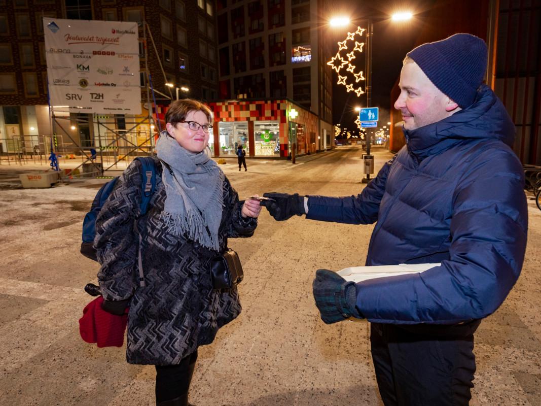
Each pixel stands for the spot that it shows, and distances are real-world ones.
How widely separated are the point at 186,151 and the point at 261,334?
1926 millimetres

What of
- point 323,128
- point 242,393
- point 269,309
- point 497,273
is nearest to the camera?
point 497,273

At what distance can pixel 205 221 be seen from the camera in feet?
6.71

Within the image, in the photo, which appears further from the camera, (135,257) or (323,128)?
(323,128)

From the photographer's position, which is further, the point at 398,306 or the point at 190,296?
the point at 190,296

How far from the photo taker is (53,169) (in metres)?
14.6

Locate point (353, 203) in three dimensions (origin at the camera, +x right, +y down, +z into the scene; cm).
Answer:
(54, 0, 214)

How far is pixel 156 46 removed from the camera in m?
33.8

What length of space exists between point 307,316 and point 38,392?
2272 millimetres

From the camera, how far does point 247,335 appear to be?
3.13 m

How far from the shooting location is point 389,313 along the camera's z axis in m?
0.99

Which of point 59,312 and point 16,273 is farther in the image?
point 16,273

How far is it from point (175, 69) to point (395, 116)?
88.0ft

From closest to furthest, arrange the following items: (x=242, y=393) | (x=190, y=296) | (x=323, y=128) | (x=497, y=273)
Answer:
(x=497, y=273)
(x=190, y=296)
(x=242, y=393)
(x=323, y=128)

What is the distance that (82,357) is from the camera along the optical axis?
287cm

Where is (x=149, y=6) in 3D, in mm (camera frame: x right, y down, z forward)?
(-11629, -18894, 32537)

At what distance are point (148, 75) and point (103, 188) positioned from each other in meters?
14.1

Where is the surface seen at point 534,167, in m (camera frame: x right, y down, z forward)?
(8.27, -1.12, 10.24)

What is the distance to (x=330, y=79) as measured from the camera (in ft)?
237

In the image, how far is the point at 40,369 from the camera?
2.70 metres

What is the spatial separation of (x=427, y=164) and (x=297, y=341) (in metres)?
2.19

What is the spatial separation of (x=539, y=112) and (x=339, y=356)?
13.1 metres

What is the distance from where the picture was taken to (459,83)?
1.29m
